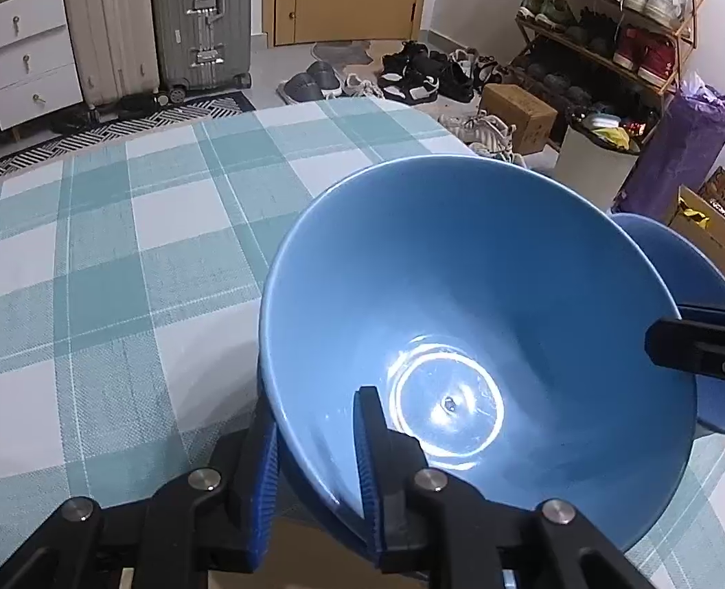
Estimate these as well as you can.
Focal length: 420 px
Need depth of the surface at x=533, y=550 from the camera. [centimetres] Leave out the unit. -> 6.6
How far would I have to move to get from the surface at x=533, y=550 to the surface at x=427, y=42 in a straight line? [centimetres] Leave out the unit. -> 311.2
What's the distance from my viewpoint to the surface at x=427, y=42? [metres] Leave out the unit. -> 2.560
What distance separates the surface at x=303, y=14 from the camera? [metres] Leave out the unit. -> 2.172
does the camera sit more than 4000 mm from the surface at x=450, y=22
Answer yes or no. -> No
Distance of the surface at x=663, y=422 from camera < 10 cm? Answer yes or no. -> No
